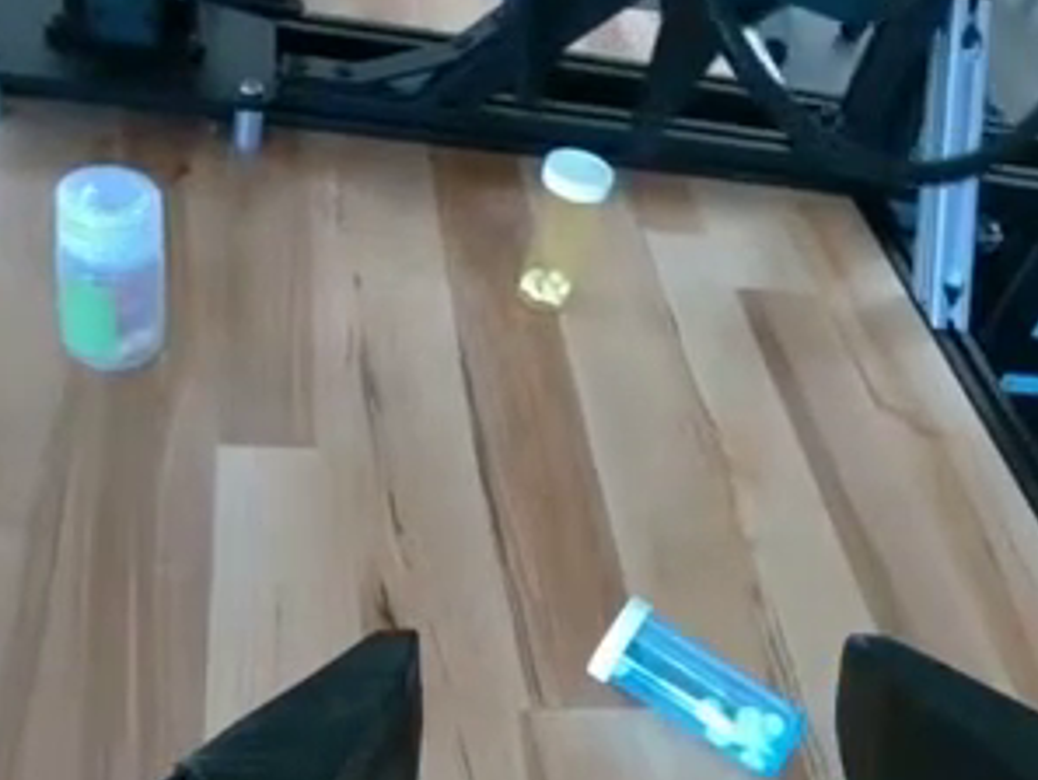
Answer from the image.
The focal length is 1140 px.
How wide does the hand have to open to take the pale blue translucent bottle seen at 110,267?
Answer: 3.2 cm.
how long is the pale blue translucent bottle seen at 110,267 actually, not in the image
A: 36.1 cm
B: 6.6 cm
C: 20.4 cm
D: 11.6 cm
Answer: B: 6.6 cm
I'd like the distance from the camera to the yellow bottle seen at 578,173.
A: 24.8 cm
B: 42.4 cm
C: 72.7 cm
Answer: B: 42.4 cm
